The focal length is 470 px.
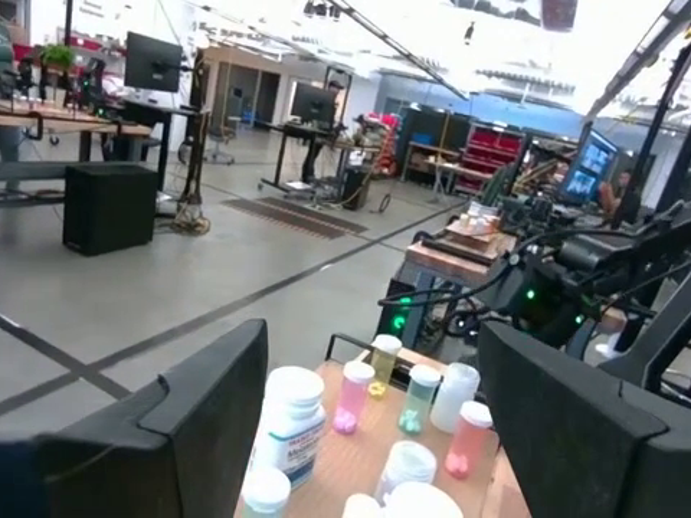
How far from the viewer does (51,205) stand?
11.530 ft

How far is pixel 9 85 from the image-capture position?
2.683 m

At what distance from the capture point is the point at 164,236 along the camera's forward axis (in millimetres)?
3744

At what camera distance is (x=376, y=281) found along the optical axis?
389.9 centimetres

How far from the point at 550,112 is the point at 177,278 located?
3.976m

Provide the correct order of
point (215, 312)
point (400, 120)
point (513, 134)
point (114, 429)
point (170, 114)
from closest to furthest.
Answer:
1. point (114, 429)
2. point (215, 312)
3. point (170, 114)
4. point (513, 134)
5. point (400, 120)

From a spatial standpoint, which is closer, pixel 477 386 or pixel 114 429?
pixel 114 429

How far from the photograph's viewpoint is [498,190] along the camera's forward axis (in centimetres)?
255.6

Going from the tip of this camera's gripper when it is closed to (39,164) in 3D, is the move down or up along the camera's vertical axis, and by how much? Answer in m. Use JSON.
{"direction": "up", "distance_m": 0.628}

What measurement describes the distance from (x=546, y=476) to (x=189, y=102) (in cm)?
461.3

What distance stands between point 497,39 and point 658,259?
4840 millimetres

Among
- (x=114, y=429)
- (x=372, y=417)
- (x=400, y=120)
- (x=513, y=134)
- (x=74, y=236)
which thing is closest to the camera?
(x=114, y=429)

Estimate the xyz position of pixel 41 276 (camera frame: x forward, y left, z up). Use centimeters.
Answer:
(263.4, 175.0, -10.4)

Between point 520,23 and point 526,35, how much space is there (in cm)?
12.4

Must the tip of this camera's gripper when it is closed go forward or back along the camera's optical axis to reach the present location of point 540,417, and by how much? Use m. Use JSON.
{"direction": "back", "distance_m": 0.029}

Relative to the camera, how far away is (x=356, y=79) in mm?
5323

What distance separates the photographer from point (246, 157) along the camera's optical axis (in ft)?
19.421

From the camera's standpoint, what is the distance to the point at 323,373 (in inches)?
19.94

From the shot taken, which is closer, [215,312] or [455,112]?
[215,312]

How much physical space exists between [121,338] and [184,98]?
271.8 cm

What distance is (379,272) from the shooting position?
4.122 meters

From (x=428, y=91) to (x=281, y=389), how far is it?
206.97 inches

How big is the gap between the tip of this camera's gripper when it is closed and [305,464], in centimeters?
26.5

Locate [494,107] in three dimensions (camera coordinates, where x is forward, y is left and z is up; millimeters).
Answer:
(4930, -1568, 1599)

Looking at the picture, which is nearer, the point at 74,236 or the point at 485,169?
the point at 74,236

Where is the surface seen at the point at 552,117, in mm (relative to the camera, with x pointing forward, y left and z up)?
(4781, -2111, 1449)

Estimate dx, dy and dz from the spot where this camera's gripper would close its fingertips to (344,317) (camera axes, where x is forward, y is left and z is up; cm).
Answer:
(293.4, 1.5, -36.1)
